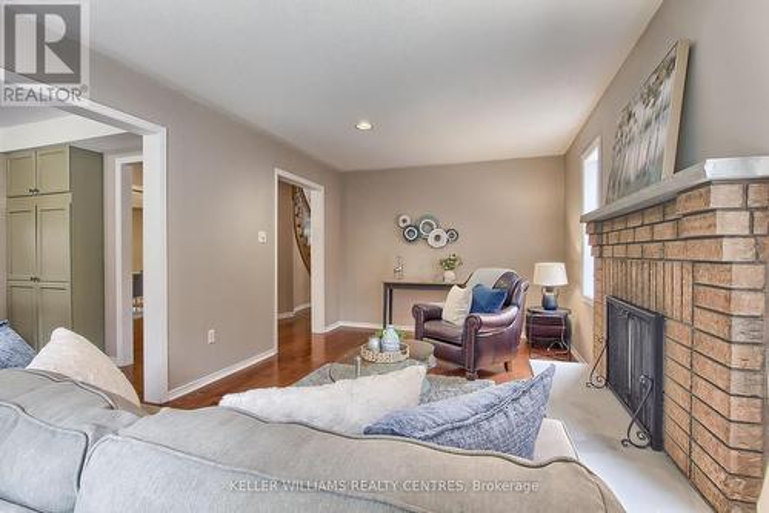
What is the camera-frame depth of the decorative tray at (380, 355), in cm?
240.0
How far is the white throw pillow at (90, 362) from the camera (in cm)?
111.1
